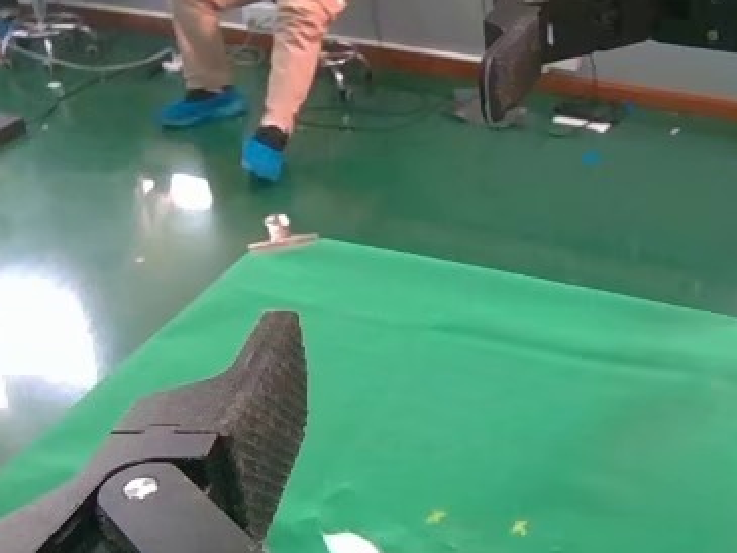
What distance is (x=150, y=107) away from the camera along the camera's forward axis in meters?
3.485

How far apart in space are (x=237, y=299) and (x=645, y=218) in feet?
6.308

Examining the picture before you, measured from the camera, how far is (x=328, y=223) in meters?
2.682

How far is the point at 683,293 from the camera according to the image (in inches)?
87.87

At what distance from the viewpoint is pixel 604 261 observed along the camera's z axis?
2.387 metres

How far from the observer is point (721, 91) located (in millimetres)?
3118

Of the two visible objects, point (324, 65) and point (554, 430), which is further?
point (324, 65)

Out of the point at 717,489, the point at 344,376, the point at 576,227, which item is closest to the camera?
the point at 717,489

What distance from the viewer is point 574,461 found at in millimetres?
687

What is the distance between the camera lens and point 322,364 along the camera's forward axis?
2.673 feet

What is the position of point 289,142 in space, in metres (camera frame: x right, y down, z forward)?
(-0.259, -0.465, 3.160)

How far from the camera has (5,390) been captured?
2.147 m

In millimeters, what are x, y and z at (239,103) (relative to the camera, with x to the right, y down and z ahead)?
(-461, -640, 3413)

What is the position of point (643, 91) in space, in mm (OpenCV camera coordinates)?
(1063, -722, 3300)

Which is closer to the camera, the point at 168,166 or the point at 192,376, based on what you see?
the point at 192,376

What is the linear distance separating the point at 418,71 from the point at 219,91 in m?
0.800

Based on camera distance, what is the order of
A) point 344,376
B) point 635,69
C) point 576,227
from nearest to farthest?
point 344,376
point 576,227
point 635,69

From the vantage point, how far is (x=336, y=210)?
8.992 ft

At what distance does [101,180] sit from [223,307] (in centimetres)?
222.6

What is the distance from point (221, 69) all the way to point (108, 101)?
488mm

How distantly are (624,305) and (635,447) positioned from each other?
20.0cm

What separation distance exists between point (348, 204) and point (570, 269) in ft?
2.466
